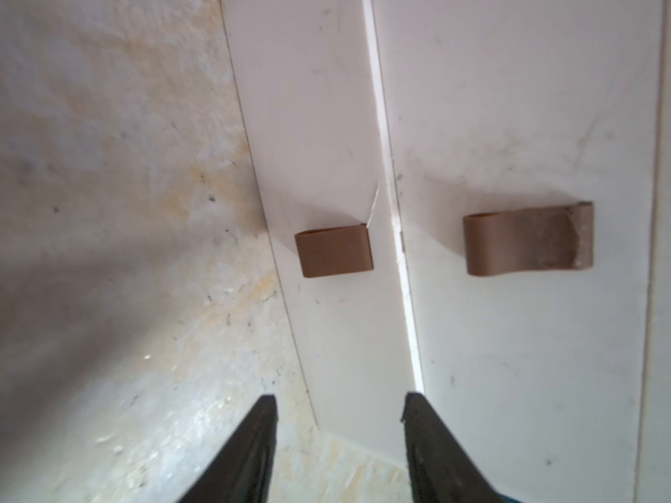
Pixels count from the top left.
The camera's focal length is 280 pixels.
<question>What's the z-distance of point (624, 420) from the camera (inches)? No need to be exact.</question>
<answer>4 in</answer>
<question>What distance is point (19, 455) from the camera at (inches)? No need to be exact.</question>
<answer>3 in</answer>
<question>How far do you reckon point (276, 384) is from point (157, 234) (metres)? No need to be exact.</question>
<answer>0.09 m</answer>
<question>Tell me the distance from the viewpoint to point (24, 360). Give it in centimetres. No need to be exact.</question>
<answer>8 cm</answer>
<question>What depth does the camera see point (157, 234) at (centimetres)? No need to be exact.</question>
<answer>11 cm</answer>
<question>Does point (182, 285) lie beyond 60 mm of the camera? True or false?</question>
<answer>True</answer>
